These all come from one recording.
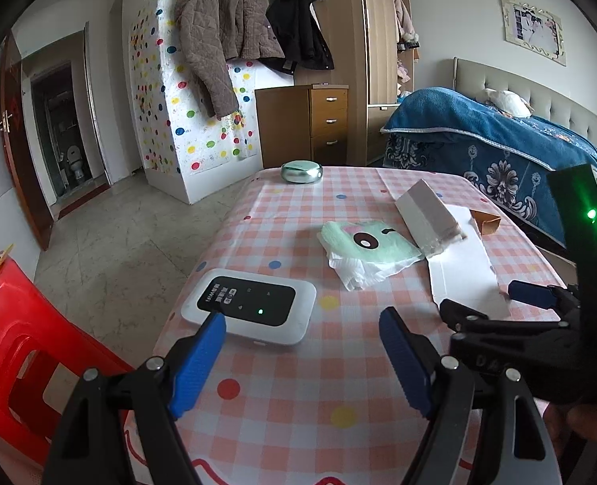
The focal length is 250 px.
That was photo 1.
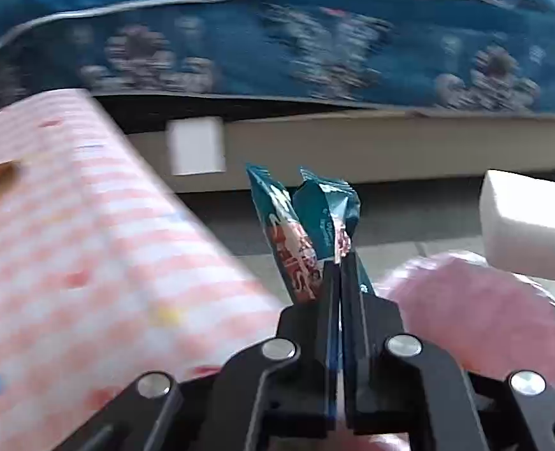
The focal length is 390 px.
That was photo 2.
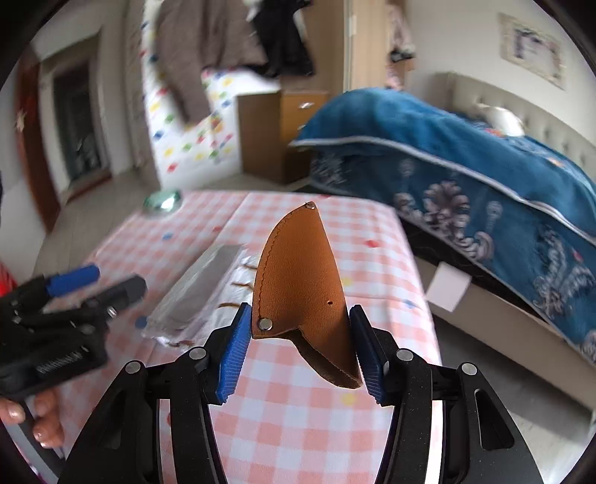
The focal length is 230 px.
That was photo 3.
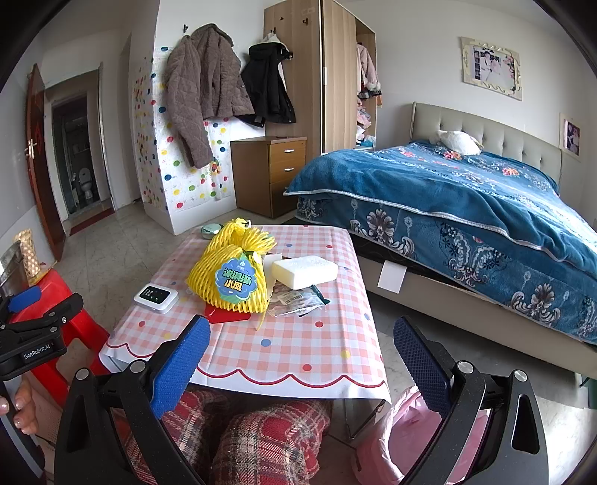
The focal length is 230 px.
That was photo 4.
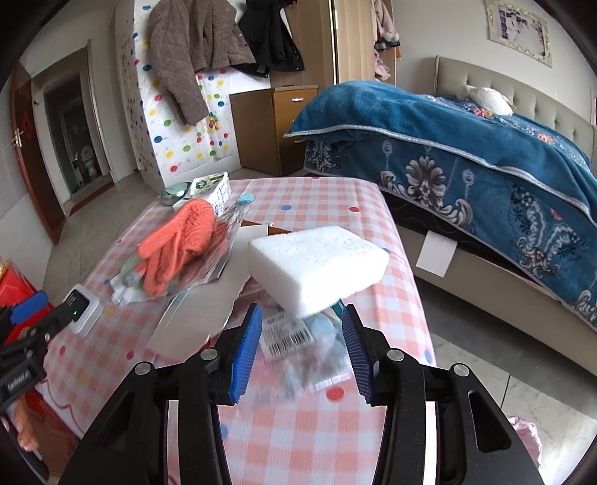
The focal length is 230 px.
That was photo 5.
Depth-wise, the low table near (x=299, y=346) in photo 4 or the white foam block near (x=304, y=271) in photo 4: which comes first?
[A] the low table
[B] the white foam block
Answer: A
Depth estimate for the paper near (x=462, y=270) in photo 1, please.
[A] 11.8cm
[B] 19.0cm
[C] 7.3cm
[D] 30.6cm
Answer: B
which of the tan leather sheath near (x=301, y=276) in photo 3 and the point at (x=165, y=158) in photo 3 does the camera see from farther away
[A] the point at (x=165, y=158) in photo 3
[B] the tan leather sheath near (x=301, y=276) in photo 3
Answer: A
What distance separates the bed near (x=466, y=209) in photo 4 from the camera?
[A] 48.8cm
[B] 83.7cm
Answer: A
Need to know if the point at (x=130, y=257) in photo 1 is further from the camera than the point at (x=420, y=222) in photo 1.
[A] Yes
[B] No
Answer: A
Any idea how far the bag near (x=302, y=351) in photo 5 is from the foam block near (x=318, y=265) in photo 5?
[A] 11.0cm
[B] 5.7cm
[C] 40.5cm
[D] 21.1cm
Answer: B
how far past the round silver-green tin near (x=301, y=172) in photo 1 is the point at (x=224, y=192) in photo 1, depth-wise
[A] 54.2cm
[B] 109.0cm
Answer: B
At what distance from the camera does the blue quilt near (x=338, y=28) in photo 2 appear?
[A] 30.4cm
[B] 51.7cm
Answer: B
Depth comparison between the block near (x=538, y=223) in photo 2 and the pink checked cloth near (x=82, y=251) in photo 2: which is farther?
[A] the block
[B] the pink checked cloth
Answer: B
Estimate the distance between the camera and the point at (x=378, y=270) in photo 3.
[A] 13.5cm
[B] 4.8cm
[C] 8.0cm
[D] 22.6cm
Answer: D
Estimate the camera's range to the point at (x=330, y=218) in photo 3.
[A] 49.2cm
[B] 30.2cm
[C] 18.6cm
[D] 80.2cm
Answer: B
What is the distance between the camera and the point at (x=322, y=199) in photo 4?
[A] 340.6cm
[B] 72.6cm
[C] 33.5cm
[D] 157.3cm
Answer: B
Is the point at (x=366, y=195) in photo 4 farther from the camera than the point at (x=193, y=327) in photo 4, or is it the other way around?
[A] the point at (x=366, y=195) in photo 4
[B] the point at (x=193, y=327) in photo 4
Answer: A
